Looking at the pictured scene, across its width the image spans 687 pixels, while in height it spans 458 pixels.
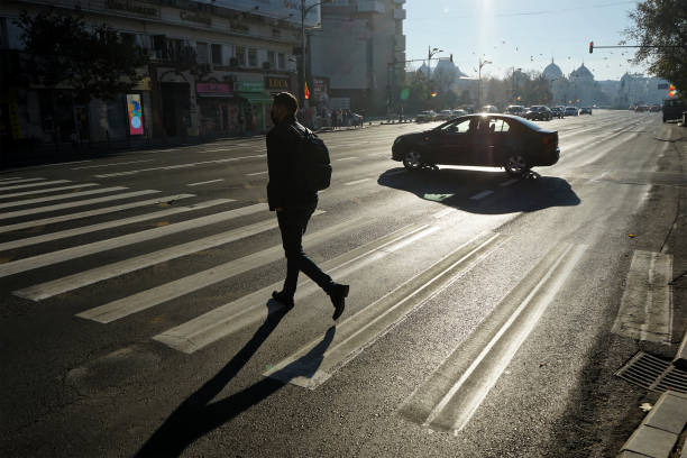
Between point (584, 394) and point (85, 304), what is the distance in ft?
14.7

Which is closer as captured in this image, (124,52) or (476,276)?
(476,276)

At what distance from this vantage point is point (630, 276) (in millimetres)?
6059

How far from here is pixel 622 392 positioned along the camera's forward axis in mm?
3670

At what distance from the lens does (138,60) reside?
30766mm

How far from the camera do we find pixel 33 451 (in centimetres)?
302

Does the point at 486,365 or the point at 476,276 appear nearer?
the point at 486,365

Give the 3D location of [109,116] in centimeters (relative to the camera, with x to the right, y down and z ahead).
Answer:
(-1493, -720, 3391)

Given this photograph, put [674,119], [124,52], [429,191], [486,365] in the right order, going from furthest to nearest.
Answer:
[674,119] > [124,52] > [429,191] > [486,365]

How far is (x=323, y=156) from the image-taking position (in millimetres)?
4832

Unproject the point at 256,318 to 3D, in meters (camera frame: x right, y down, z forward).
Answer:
(-0.80, 0.82, 4.91)

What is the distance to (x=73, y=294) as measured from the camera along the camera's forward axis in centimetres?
550

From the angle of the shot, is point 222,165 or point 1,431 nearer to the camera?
point 1,431

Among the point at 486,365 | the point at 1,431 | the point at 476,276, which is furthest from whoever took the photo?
the point at 476,276

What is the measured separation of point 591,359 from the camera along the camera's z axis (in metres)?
4.10

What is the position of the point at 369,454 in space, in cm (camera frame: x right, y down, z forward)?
(15, 127, 300)

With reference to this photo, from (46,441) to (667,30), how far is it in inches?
2006

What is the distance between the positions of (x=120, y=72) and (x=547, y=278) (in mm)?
29876

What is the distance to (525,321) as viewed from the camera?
15.8ft

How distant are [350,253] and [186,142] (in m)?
28.5

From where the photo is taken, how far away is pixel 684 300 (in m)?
5.33

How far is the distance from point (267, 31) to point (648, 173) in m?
41.5

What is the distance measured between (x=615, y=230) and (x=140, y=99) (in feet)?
113
